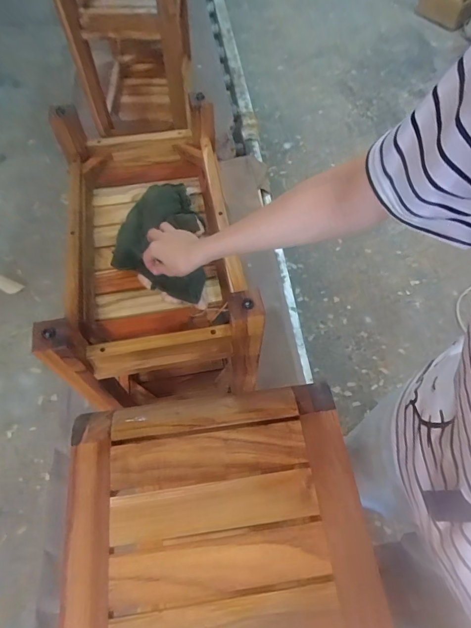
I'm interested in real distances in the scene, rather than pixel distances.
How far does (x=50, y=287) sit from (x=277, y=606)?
54.19 inches

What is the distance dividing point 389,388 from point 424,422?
1.047 metres

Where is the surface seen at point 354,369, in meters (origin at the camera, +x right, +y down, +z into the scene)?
(0.427, 0.198, 1.391)

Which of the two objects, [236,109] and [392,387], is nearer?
[392,387]

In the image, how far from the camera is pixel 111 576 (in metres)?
0.373

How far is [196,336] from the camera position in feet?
1.917

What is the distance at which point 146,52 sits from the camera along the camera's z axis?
1567 mm

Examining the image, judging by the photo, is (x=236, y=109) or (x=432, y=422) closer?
(x=432, y=422)

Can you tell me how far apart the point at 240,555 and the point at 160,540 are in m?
0.081

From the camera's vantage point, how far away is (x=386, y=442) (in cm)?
45.3

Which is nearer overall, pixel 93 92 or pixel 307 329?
pixel 93 92

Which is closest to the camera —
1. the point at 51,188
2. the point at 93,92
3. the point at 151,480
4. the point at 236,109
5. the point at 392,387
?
the point at 151,480

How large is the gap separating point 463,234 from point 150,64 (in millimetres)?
1654

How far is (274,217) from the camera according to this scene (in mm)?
428

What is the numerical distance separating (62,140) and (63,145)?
12 mm

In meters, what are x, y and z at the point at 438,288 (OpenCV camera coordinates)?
(0.829, -0.104, 1.580)

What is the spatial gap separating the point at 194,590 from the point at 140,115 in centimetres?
157.0

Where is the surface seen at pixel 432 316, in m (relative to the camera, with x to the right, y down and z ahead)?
(0.770, 0.011, 1.516)

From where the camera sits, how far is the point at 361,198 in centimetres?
35.8

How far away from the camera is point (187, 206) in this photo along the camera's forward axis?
2.492 feet

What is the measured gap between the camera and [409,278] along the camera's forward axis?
158.3cm

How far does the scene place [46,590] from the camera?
2.413 ft

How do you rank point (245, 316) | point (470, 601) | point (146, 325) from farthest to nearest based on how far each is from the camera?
1. point (146, 325)
2. point (245, 316)
3. point (470, 601)
